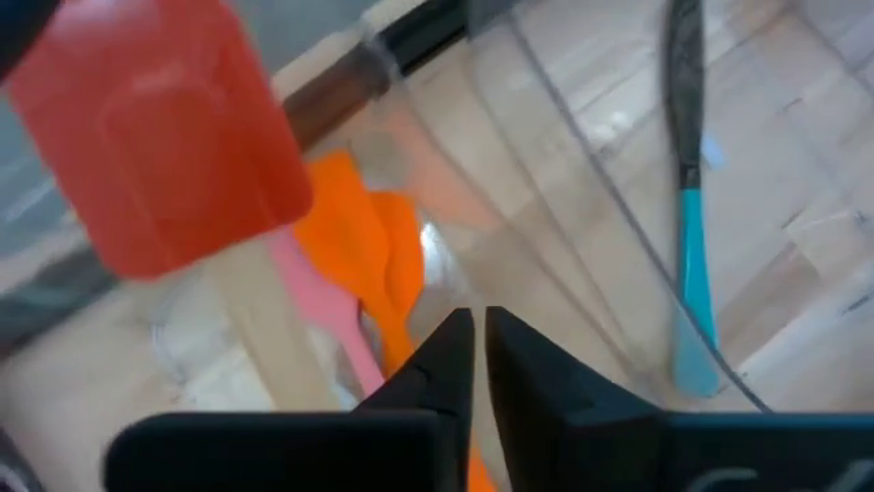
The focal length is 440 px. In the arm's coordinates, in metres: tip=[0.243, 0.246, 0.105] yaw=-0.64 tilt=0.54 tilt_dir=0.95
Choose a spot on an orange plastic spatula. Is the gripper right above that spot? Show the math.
Orange plastic spatula: at (365, 260)
Where the gripper would land: (464, 332)
Offset right in the image ≈ -0.048 m
Offset up in the image ≈ 0.034 m
Image right, in the arm's axes = (cos(yaw), sin(yaw)) = (cos(-0.64), sin(-0.64)) = (0.802, -0.597)
Image up, in the arm's axes = (-sin(yaw), cos(yaw)) = (0.597, 0.802)
Move = offset right × image right + offset up × image up = -0.048 × (0.802, -0.597) + 0.034 × (0.597, 0.802) = (-0.018, 0.056) m
New position = tip + move = (0.243, 0.246) + (-0.018, 0.056) = (0.225, 0.302) m
Length of the move = √((-0.018)² + 0.056²) = 0.059 m
Lined up (within 0.02 m)? 0.059 ≥ 0.02, so no
